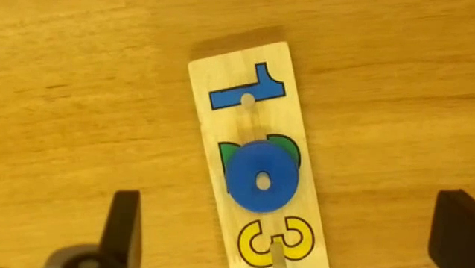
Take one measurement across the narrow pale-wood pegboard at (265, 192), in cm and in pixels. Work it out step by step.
True size: about 5.4 cm
Edge pixels: (216, 202), (314, 184)
Size in pixels = sqrt((314 - 216)^2 + (202 - 184)^2) = 100 px
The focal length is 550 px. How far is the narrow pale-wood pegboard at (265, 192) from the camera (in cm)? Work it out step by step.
Depth = focal length * true size / size in pixels = 550 * 5.4 / 100 = 29.7 cm
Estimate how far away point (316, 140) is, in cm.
29.6
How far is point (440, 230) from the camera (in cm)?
15.7
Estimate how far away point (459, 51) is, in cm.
28.2
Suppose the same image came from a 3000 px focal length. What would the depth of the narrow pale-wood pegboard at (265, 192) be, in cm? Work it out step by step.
Depth = focal length * true size / size in pixels = 3000 * 5.4 / 100 = 162.0 cm
